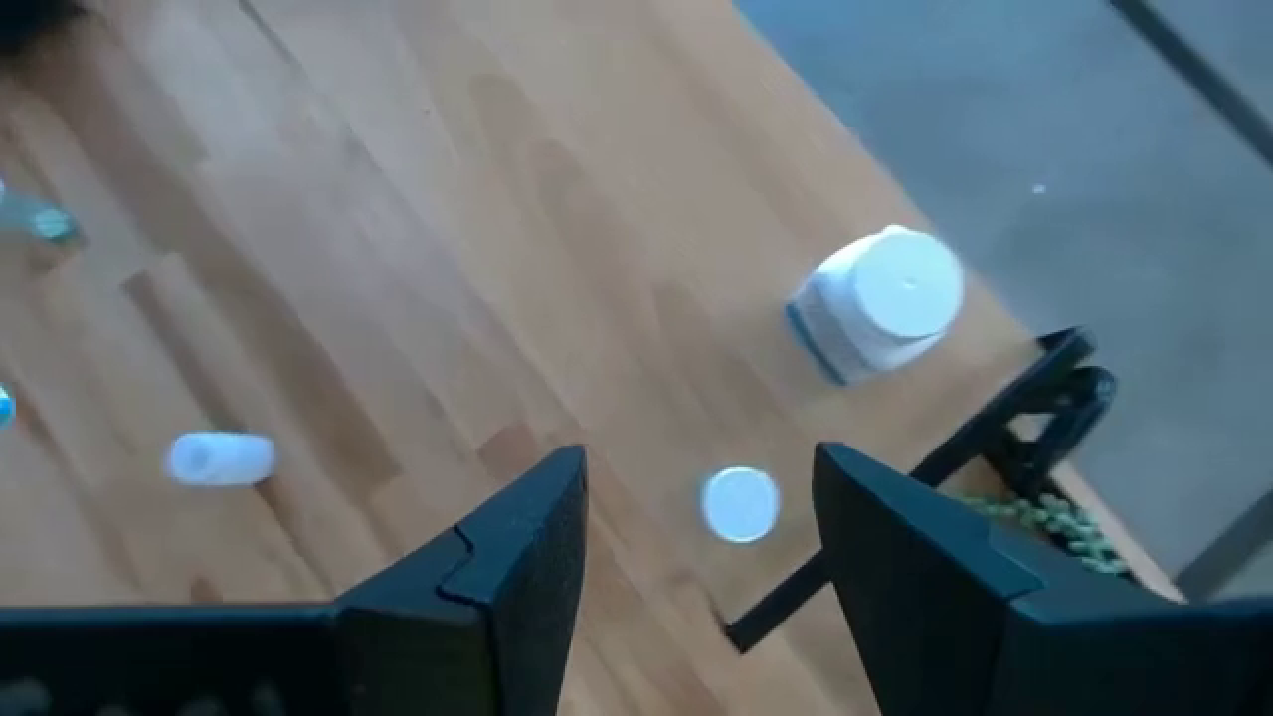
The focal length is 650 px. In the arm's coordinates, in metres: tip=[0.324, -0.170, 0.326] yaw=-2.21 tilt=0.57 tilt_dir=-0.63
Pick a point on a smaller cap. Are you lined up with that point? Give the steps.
Smaller cap: pixel (740, 504)
Where the gripper would land: (674, 485)
Offset right in the image: about 0.022 m
Offset up in the image: about -0.007 m
Image right, in the arm's axes = (cos(yaw), sin(yaw)) = (cos(-2.21), sin(-2.21)) = (-0.597, -0.803)
Image up, in the arm's axes = (-sin(yaw), cos(yaw)) = (0.803, -0.597)
Move = offset right * image right + offset up * image up = 0.022 * (-0.597, -0.803) + (-0.007) * (0.803, -0.597) = (-0.019, -0.013) m
Goal = tip + move = (0.324, -0.170) + (-0.019, -0.013) = (0.305, -0.183) m
Distance to move = sqrt((-0.019)^2 + (-0.013)^2) = 0.023 m
Lined up (within 0.02 m)? 0.023 >= 0.02, so no
